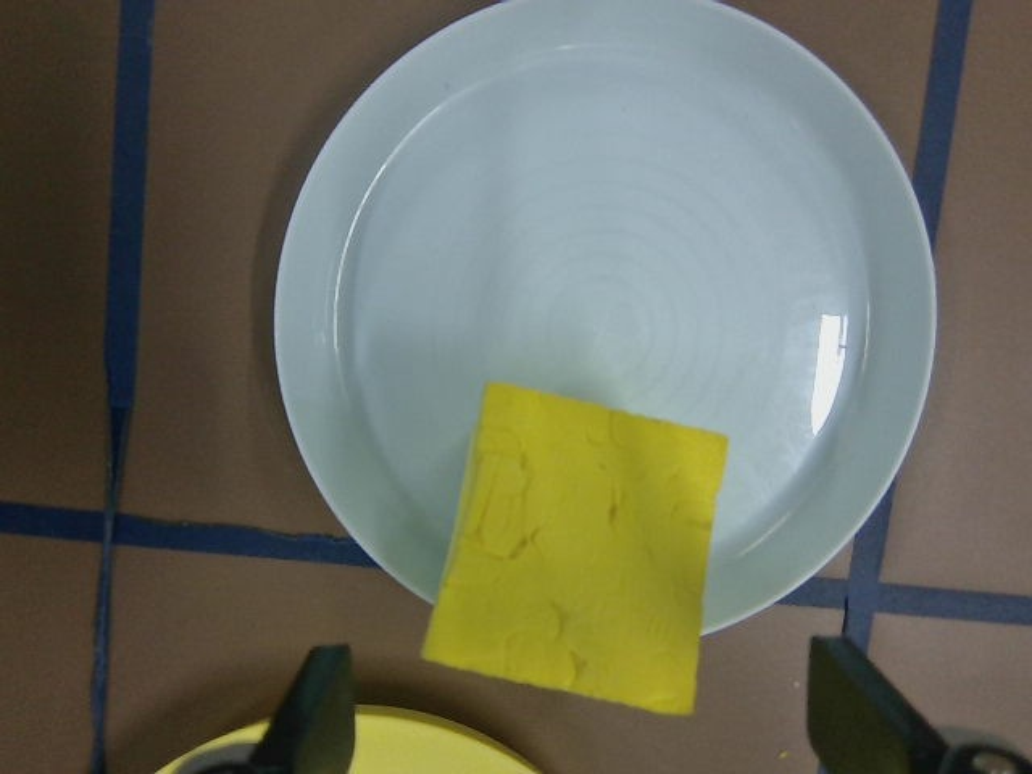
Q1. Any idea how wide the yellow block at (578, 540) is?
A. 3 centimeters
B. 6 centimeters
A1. B

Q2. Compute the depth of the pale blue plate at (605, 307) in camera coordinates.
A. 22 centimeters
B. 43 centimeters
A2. A

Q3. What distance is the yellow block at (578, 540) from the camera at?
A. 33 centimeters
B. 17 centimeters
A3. B

